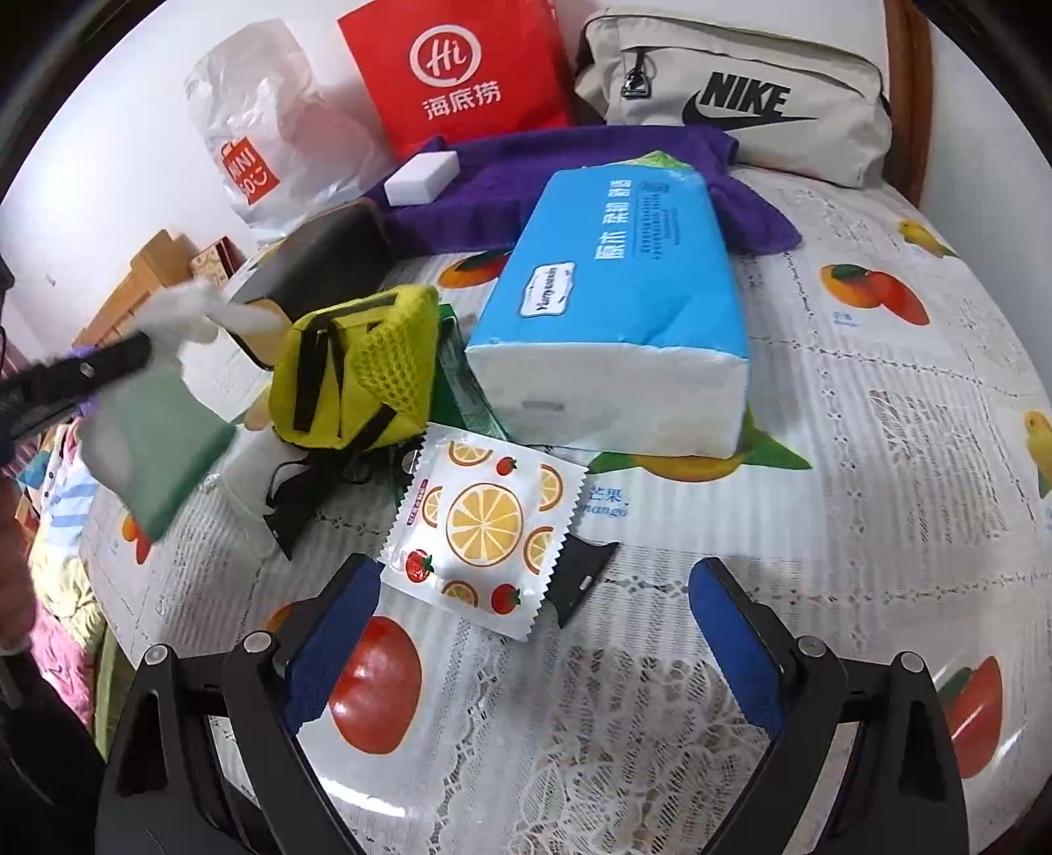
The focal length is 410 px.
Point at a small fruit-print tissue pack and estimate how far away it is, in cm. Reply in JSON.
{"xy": [480, 529], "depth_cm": 13.6}
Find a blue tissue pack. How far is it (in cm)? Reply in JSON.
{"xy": [608, 339], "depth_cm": 10.9}
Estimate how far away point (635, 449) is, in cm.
14.7
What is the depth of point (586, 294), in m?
0.119
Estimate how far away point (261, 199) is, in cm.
37.1
